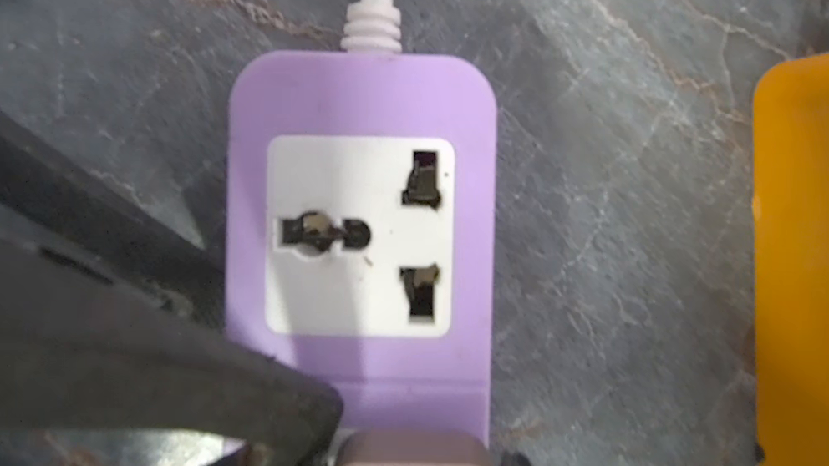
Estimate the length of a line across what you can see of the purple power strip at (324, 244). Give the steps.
True size ≈ 4.8 cm
Edges: (226, 242), (492, 249)
Apparent size = √((492 - 226)² + (249 - 242)²) = 266 px
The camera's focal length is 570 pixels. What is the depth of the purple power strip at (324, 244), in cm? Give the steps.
Distance = focal length · true size / apparent size = 570 · 4.8 / 266 = 10.3 cm
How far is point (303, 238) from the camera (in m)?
0.104
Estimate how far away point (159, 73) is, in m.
0.133
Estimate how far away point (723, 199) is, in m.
0.134
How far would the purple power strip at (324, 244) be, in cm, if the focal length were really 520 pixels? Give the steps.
Distance = focal length · true size / apparent size = 520 · 4.8 / 266 = 9.4 cm
